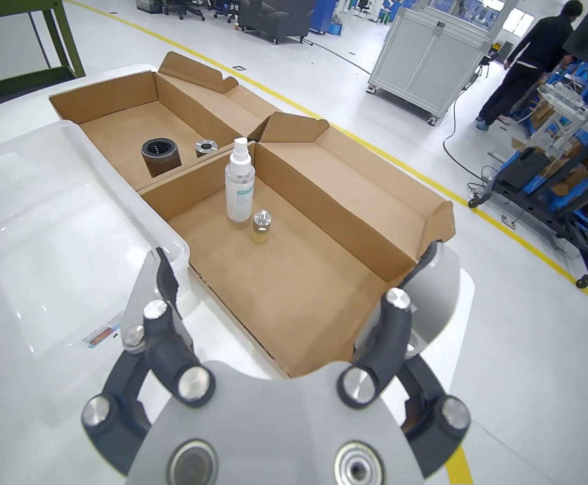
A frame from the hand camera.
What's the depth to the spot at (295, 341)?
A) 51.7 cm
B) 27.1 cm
B)
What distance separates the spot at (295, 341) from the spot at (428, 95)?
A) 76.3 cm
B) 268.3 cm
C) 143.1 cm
B)
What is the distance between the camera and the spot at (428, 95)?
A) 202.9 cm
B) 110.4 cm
A)
